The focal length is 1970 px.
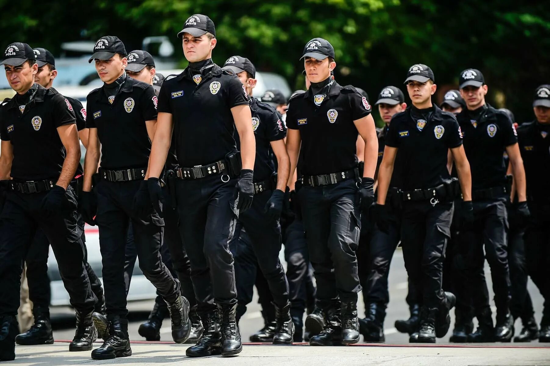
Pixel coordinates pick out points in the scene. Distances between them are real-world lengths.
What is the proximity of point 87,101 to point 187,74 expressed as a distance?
3.96 feet

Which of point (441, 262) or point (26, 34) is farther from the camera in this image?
point (26, 34)

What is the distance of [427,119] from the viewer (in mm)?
17484

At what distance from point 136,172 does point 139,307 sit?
38.0 ft

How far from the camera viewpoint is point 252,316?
24734 millimetres

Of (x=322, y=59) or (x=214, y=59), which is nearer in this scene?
(x=322, y=59)

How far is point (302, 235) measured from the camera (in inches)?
746

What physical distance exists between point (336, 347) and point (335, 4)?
23.3 m

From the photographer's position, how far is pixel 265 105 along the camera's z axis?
17.0 meters

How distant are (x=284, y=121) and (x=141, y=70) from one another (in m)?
3.09

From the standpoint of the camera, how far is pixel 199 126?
45.6ft

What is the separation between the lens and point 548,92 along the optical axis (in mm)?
19266

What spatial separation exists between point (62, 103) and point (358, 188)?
246 cm

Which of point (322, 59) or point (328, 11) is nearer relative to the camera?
point (322, 59)

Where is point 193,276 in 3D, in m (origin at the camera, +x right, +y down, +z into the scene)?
(-0.59, 0.68, 14.36)

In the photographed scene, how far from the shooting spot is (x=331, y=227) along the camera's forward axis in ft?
50.4

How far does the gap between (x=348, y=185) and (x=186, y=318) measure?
1685 mm

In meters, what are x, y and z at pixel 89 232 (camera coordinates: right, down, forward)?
(-1.99, 0.54, 21.20)

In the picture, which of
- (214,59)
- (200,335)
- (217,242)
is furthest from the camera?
(214,59)

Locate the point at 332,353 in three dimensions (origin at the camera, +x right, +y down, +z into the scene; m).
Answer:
(0.41, 1.20, 13.93)

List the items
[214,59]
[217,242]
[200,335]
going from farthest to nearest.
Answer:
1. [214,59]
2. [200,335]
3. [217,242]

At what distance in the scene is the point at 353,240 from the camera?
15195 millimetres

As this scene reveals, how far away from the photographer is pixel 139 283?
844 inches
